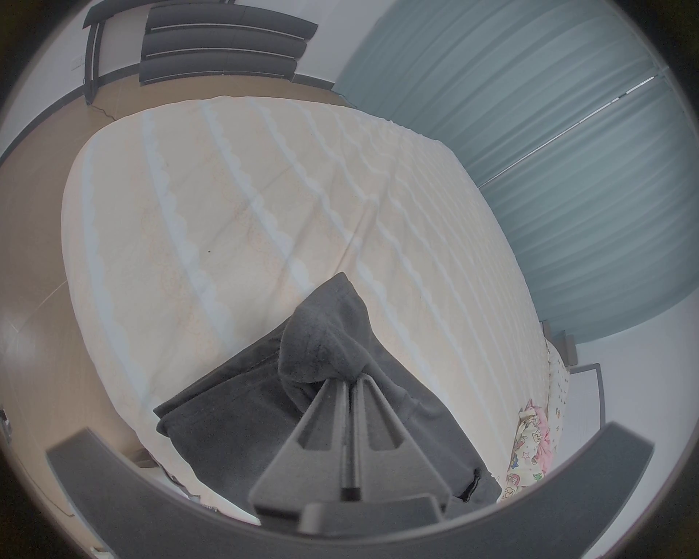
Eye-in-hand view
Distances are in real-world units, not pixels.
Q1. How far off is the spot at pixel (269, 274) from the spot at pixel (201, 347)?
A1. 3.0in

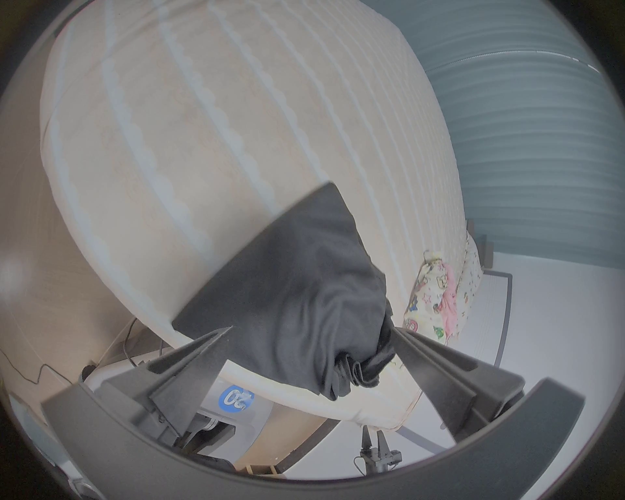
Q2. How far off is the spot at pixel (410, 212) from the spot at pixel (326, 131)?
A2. 10.6in

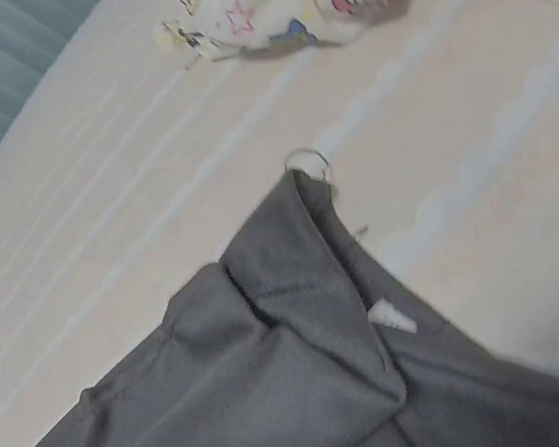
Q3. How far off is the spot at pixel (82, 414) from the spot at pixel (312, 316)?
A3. 5.9in

